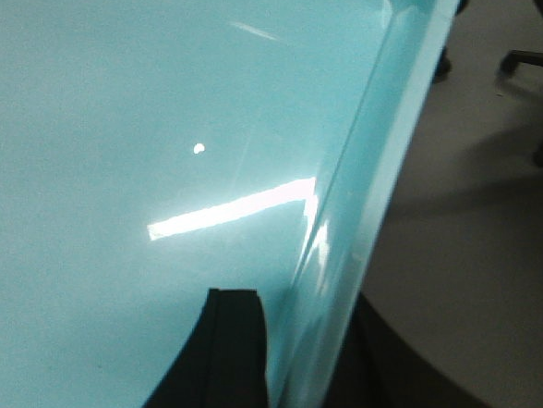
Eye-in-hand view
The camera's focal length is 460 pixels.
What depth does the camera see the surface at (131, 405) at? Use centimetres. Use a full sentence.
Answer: Looking through the camera, the surface at (131, 405) is about 16.7 cm away.
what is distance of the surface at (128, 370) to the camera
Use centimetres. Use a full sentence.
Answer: By my estimate, the surface at (128, 370) is 17.2 cm from the camera.
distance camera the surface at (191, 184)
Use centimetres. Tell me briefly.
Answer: The camera depth at the surface at (191, 184) is 18.2 cm.
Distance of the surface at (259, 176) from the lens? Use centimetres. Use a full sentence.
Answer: Along the camera's viewing axis, the surface at (259, 176) is 18.2 cm out.
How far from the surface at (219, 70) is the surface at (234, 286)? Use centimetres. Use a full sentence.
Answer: The direct distance between the surface at (234, 286) and the surface at (219, 70) works out to 9.1 cm.
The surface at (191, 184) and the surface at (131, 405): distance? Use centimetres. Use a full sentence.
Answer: The distance of the surface at (191, 184) from the surface at (131, 405) is about 8.3 cm.
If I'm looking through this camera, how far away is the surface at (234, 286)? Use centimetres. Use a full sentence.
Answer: The range from the camera to the surface at (234, 286) is 17.3 cm.
